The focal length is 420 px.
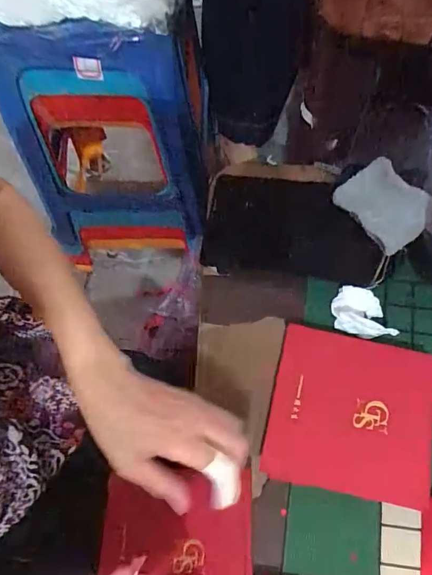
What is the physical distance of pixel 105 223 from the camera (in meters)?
0.866

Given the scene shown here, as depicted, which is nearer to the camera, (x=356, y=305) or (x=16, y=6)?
(x=356, y=305)

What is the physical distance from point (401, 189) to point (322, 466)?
0.254 metres

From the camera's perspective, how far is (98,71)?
615 millimetres

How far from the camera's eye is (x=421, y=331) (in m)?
0.410

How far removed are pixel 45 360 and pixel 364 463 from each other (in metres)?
0.372

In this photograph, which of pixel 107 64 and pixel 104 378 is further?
pixel 107 64

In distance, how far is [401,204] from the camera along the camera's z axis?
36.9 centimetres

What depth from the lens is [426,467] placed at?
325 mm

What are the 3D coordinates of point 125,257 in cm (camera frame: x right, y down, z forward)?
(-21.4, -6.0, 103.8)

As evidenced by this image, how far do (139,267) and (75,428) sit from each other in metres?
0.591

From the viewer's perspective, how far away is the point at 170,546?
1.128 feet

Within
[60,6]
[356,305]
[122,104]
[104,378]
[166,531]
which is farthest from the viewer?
[122,104]

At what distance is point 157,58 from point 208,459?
1.730 feet

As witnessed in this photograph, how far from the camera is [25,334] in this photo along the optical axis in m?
0.514

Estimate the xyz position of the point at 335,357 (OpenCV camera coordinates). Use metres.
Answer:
(0.112, 0.068, 0.377)

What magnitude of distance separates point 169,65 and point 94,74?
0.337 feet

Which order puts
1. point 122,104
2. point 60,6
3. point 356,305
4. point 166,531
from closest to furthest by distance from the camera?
point 166,531
point 356,305
point 60,6
point 122,104

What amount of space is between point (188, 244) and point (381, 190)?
21.13 inches

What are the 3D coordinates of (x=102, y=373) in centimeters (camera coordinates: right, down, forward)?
(-8.4, 6.7, 31.3)

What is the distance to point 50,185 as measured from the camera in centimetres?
82.5

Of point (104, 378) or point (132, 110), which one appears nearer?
point (104, 378)

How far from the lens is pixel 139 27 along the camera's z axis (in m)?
0.587
